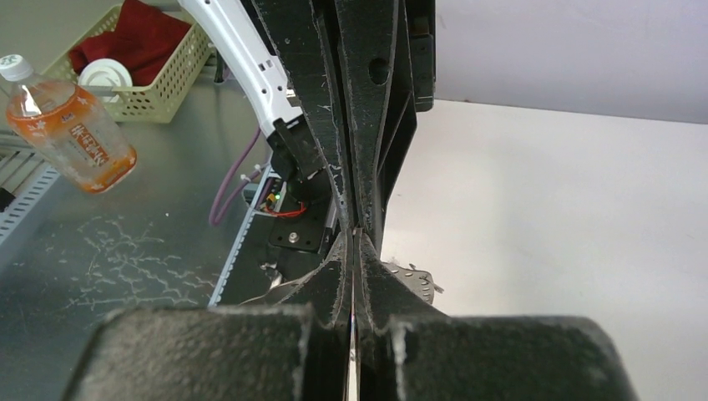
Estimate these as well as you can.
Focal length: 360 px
- straight-line distance the surface at (688, 82) to the surface at (209, 47): 89.9 cm
- the surface at (426, 93) vs the surface at (688, 82) farther: the surface at (688, 82)
- depth to the surface at (451, 25): 61.6 cm
